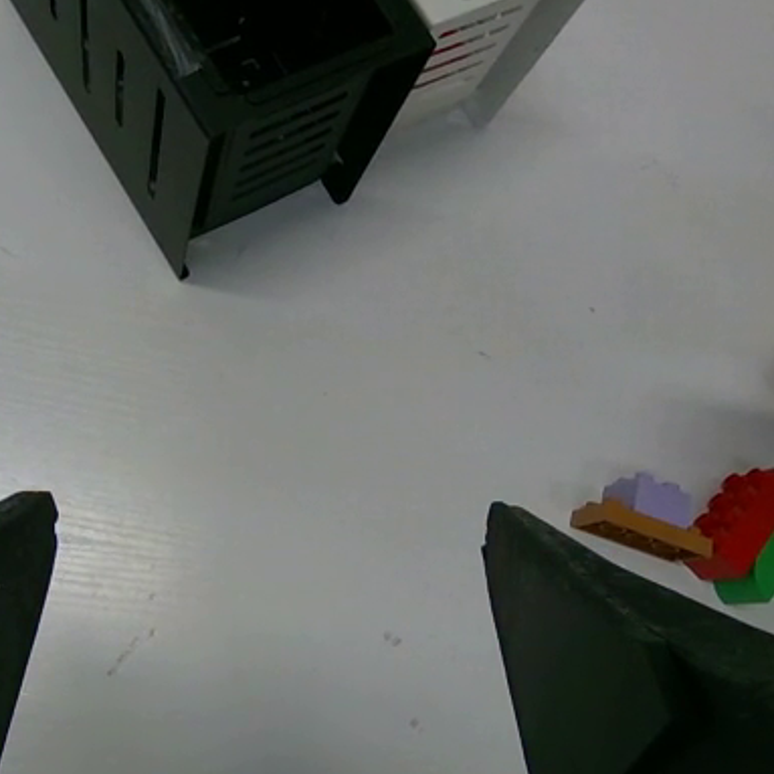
Which direction, left or right, do you sweep the pale purple brick at <649, 496> to get it farther from the gripper, as the camera sees it?
Answer: right
Would it be wrong to say the pale purple brick at <649, 496> is in the left half of the picture?
Answer: yes
Suppose the picture is rotated 270 degrees counterclockwise. Is the black bin at <249, 95> then in the top or bottom half?
Answer: top
